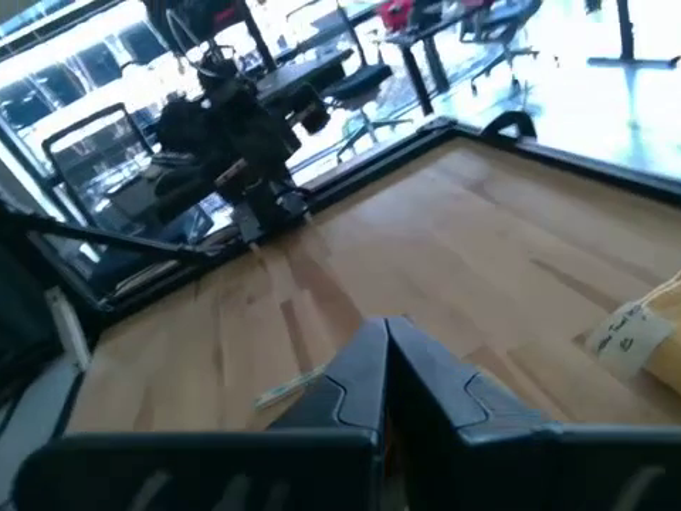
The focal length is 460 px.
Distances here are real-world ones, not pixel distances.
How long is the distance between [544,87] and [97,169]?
3.103 m

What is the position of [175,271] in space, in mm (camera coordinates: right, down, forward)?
(-302, 30, 847)

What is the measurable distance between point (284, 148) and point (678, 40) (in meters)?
3.294

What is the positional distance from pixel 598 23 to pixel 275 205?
3.872m

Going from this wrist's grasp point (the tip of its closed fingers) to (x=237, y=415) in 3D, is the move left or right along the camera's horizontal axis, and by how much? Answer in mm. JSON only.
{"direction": "left", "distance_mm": 118}

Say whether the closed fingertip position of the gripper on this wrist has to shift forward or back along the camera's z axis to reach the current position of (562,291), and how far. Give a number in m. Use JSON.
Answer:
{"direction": "forward", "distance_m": 0.317}

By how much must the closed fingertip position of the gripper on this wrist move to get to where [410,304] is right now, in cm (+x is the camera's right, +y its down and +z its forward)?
(6.5, 3.5, 39.9)

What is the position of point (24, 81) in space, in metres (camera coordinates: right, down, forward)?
(-2.255, -1.241, 3.292)

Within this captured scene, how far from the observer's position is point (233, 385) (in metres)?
0.525

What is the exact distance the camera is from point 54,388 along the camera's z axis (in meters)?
0.713

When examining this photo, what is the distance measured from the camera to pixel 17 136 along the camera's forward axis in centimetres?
337.0

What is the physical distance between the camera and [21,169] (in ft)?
11.051

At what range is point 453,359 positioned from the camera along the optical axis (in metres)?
0.081

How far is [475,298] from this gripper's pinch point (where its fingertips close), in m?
0.382

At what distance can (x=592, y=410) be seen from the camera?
1.058 feet

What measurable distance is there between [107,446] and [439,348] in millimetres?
62

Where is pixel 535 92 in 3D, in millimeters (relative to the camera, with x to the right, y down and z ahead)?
(1346, -1121, 3161)

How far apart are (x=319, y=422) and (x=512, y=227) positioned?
1.728 ft

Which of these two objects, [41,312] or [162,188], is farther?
[162,188]

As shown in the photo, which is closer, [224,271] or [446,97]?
[224,271]

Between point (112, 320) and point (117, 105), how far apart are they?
2641mm

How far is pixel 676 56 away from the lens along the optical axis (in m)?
2.642

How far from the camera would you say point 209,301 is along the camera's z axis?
0.728m

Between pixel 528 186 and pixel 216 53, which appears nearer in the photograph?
pixel 528 186

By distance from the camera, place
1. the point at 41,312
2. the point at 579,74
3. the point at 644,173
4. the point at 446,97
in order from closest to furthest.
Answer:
the point at 644,173 → the point at 41,312 → the point at 579,74 → the point at 446,97

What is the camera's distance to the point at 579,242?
47.3cm

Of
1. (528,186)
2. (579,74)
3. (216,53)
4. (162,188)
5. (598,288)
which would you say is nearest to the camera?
(598,288)
